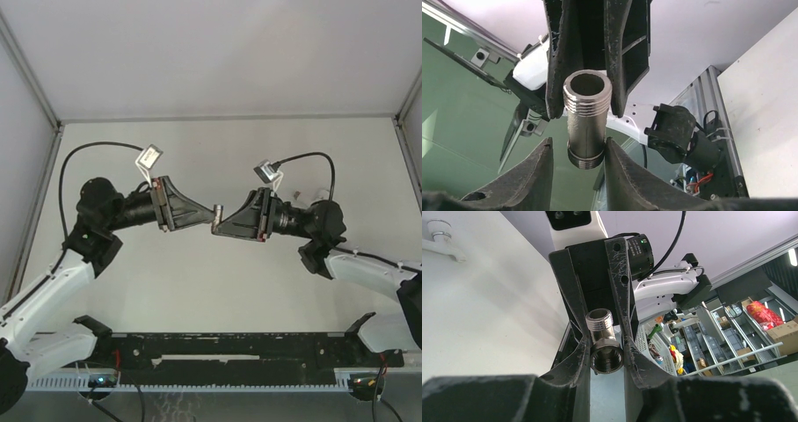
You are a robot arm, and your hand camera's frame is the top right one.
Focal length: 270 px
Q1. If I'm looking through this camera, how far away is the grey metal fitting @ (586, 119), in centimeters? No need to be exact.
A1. Roughly 11 cm from the viewpoint.

